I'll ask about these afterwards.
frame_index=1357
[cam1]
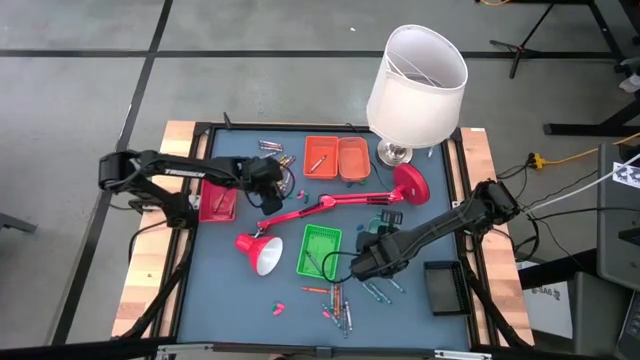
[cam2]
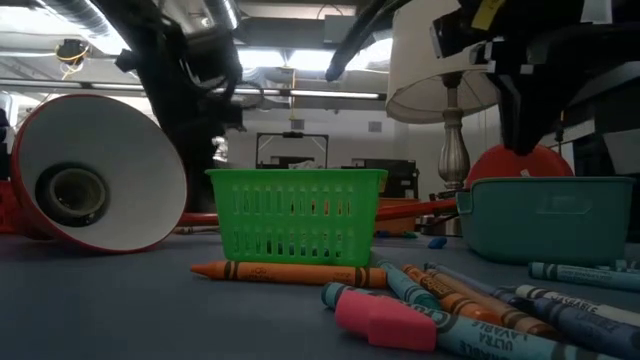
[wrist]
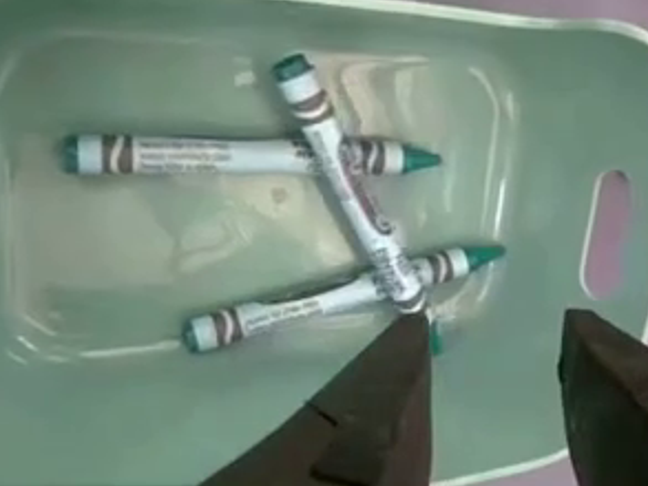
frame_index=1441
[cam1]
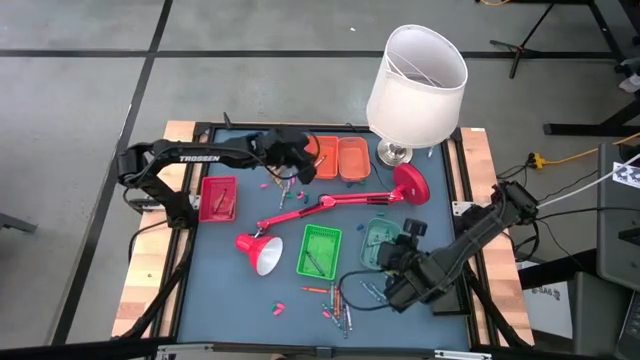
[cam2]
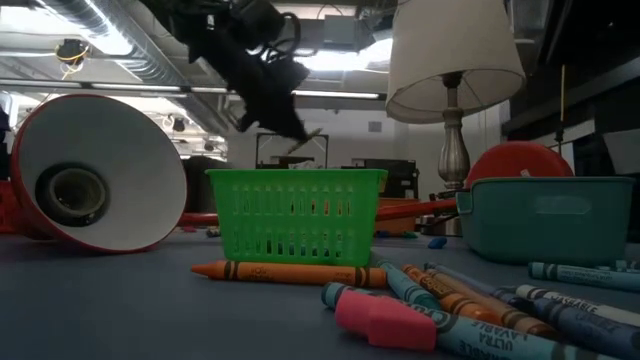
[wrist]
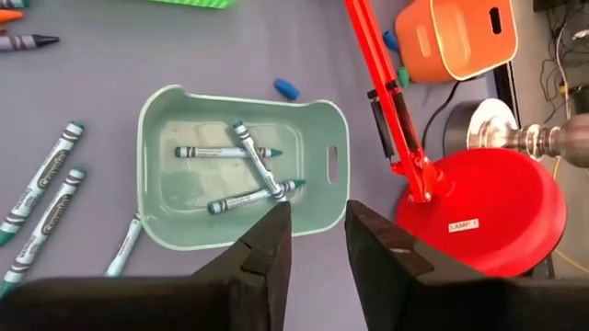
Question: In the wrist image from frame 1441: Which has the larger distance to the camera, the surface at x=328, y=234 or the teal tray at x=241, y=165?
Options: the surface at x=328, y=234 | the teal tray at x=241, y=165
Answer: the surface at x=328, y=234

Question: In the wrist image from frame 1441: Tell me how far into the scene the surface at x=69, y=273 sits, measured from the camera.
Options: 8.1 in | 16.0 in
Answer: 8.1 in

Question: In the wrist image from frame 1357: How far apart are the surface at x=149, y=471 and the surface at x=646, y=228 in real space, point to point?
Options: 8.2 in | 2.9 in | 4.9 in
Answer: 4.9 in

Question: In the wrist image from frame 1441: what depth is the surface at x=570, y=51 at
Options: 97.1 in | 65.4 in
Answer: 97.1 in

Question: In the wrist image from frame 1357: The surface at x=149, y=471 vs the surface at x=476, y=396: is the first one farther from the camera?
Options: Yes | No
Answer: No

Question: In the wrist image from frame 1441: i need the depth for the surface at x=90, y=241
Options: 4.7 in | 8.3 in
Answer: 8.3 in

